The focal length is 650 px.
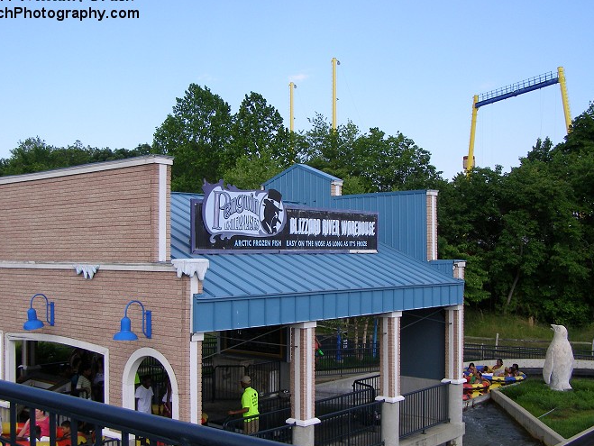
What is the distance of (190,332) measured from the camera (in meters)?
10.4

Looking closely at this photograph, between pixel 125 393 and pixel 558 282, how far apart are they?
34820 millimetres

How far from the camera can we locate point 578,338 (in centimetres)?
3643

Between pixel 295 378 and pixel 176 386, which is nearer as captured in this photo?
pixel 176 386

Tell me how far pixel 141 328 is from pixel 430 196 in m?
9.89

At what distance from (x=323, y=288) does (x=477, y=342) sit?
2561 centimetres

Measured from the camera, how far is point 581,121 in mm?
51304

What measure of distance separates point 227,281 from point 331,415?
12.6ft

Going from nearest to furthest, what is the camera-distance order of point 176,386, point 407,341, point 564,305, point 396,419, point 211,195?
point 176,386 → point 211,195 → point 396,419 → point 407,341 → point 564,305

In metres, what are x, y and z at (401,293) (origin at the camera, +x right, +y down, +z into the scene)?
(2.42, 1.63, 14.97)

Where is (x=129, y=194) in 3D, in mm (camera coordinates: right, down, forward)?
(-3022, -520, 11684)

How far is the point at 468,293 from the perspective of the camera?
37.1 m

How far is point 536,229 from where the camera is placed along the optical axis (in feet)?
132

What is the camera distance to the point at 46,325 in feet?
43.1

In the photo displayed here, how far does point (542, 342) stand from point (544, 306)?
5286mm

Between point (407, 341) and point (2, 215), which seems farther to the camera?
point (407, 341)

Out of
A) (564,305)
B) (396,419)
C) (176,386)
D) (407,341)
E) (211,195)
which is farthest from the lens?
(564,305)

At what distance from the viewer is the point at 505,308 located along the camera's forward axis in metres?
41.0

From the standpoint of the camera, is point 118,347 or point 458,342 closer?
point 118,347

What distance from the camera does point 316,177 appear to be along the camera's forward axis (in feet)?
66.7

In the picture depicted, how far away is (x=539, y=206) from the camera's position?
3966cm

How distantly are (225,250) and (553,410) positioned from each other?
13259 mm

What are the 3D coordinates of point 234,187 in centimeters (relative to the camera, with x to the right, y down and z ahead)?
(-127, -72, 1324)
